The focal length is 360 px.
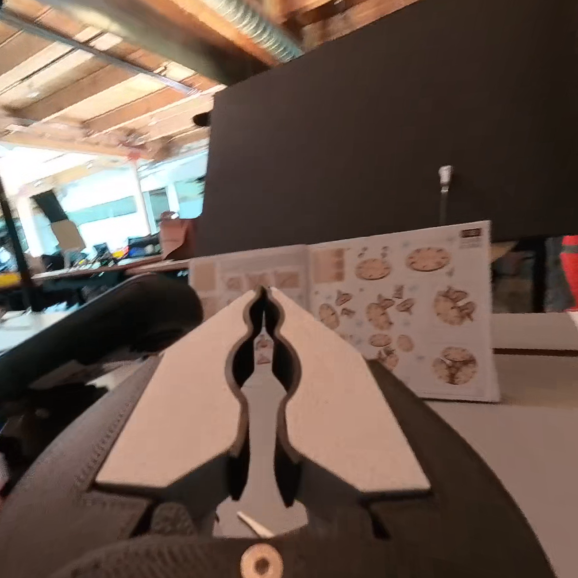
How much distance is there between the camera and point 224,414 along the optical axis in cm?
7.5

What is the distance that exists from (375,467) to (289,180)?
44.8 cm

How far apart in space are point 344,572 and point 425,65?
49.4cm

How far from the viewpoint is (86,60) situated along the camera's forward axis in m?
4.555

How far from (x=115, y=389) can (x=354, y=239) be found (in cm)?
34.8

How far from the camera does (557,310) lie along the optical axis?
1.881 metres

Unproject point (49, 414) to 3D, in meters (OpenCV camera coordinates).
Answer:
(-0.112, 0.059, 0.153)

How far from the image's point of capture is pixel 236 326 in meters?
0.106

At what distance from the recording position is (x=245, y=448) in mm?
74

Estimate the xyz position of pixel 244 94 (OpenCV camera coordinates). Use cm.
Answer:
(-6.9, -28.0, 54.7)

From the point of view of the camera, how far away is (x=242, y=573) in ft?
0.150

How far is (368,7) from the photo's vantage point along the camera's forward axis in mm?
4662

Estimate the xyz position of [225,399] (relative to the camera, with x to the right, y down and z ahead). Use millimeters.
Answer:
(-15, 26, 79)

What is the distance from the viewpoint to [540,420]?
0.301 m

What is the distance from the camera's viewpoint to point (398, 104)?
0.434m
